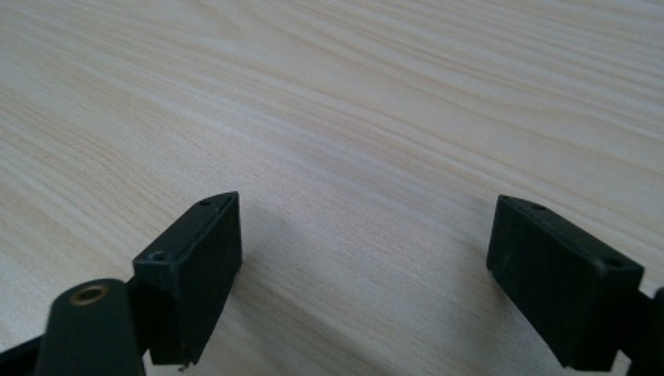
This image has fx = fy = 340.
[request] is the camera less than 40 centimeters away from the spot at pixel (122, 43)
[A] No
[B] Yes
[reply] [B] Yes
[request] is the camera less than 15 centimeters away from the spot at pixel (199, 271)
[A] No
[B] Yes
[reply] [B] Yes
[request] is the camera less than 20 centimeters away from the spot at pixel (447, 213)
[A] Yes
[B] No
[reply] [A] Yes
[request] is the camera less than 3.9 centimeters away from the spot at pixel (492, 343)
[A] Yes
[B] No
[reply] [B] No
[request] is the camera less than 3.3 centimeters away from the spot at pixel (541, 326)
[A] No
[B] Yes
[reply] [A] No
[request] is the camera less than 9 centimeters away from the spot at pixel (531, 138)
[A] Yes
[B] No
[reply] [B] No
